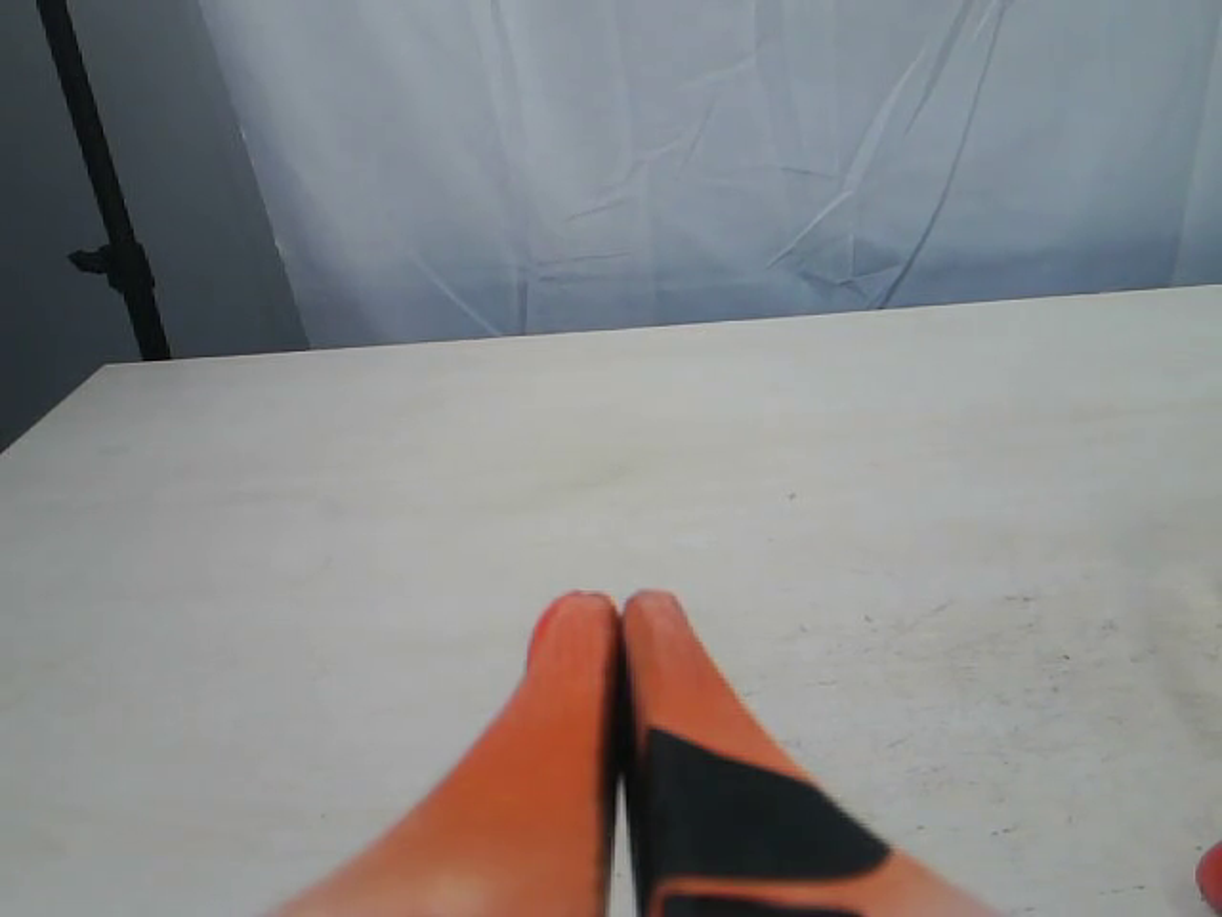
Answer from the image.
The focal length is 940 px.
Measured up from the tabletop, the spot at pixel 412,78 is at 165 millimeters.
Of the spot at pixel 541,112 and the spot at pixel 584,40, the spot at pixel 584,40 is higher.
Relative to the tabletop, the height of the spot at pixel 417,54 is 179 millimeters.
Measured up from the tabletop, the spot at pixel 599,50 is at 173 millimeters.
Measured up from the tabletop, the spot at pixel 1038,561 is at 0 millimeters.
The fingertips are 184 millimeters off the tabletop.
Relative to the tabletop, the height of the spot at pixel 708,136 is 112 millimeters.
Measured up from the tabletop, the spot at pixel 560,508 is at 0 millimeters.
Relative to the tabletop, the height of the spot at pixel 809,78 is 144 millimeters.
